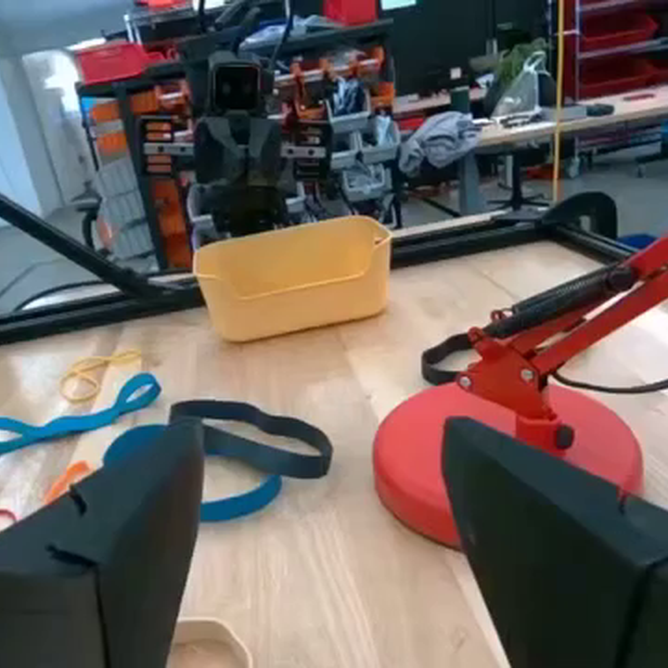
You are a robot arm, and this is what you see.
width of the yellow bin at <282, 262> (metres)? No need to be exact.
=> 0.18 meters
